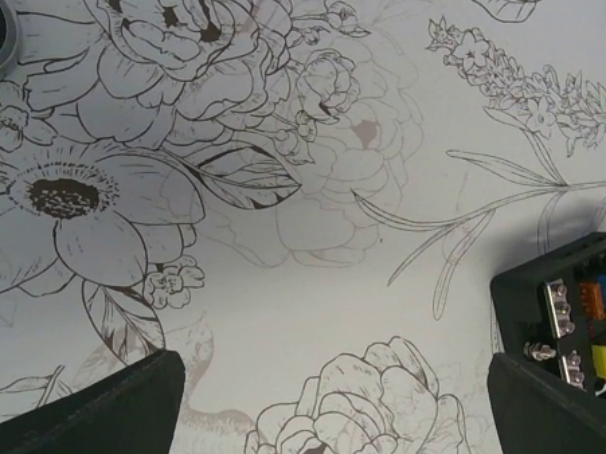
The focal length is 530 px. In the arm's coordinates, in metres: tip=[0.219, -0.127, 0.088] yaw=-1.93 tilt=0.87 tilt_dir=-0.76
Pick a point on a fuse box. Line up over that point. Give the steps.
Fuse box: pixel (569, 306)
Spot straight below the gripper: (245, 323)
Gap right in the image ≈ 0.160 m
Gap up in the image ≈ 0.003 m
Image right, in the arm's axes = (cos(yaw), sin(yaw)) = (cos(-1.93), sin(-1.93)) = (-0.352, -0.936)
Image up, in the arm's axes = (-sin(yaw), cos(yaw)) = (0.936, -0.352)
Move = gap right × image right + gap up × image up = 0.160 × (-0.352, -0.936) + 0.003 × (0.936, -0.352) = (-0.054, -0.151) m
Goal = tip + move = (0.219, -0.127) + (-0.054, -0.151) = (0.165, -0.278) m
Distance to move = √((-0.054)² + (-0.151)²) = 0.160 m
Lined up before moving (within 0.02 m)? 0.160 ≥ 0.02, so no
